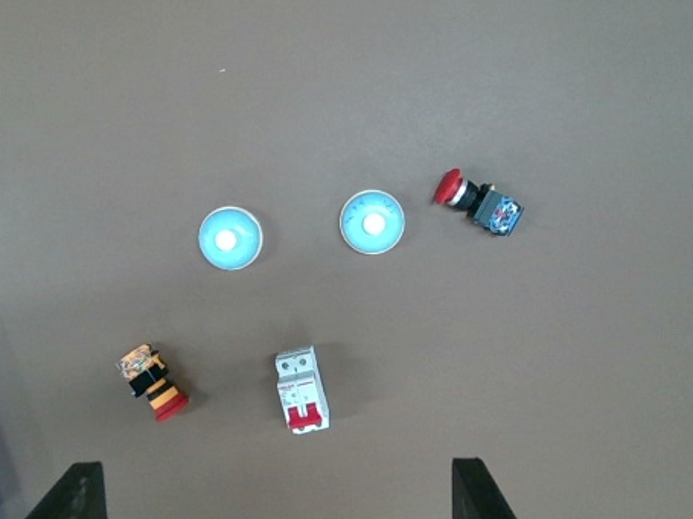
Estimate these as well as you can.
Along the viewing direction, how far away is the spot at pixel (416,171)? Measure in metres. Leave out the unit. 0.590
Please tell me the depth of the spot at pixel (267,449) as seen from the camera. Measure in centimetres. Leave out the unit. 62.0
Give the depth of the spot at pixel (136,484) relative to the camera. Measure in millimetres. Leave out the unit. 622
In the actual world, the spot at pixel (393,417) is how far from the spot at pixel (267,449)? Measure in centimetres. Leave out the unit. 13.8
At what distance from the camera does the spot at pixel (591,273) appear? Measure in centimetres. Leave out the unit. 60.3
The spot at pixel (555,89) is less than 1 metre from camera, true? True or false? True
